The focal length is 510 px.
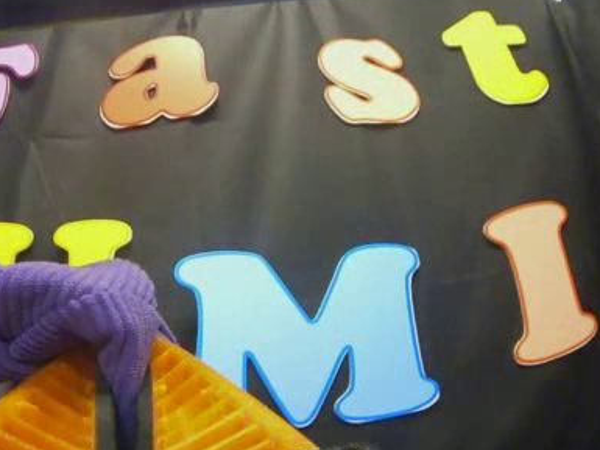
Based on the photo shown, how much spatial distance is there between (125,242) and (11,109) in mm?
428

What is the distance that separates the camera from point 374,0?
1011 millimetres

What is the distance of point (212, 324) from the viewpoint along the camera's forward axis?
65.4 centimetres

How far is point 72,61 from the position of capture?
90.5 centimetres

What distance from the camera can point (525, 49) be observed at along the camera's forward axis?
931mm

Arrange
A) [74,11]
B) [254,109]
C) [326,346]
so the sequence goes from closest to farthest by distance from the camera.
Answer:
1. [74,11]
2. [326,346]
3. [254,109]

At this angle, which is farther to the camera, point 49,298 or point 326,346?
point 326,346

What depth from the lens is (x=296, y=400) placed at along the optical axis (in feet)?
2.004

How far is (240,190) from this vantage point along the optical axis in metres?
0.766

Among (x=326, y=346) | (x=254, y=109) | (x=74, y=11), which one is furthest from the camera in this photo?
(x=254, y=109)

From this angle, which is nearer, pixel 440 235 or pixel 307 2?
pixel 440 235

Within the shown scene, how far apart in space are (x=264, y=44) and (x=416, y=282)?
59.8 centimetres

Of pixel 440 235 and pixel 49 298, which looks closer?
pixel 49 298

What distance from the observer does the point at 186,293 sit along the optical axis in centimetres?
67.8

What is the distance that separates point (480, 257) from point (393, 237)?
0.140 metres

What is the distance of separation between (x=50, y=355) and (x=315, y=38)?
952 mm

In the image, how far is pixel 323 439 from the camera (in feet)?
1.937

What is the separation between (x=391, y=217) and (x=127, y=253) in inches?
15.43

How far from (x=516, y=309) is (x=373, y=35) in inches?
25.66

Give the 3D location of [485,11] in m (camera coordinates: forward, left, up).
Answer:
(0.991, -0.454, 0.487)

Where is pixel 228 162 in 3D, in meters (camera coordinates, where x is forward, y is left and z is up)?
(0.794, 0.115, 0.113)

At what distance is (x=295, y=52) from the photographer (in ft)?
3.033

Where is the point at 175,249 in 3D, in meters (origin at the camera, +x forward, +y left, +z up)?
(0.713, 0.177, -0.043)
